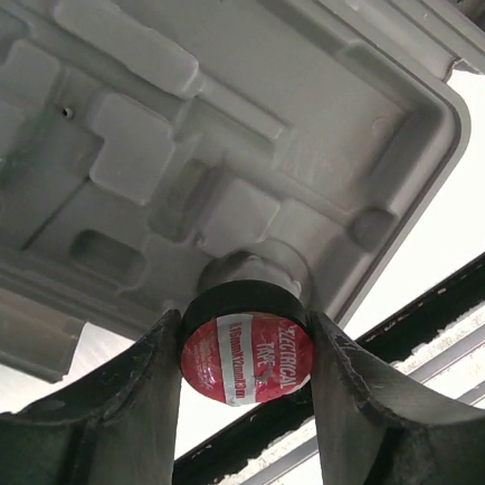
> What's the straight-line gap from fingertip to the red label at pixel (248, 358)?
About 0.7 inches
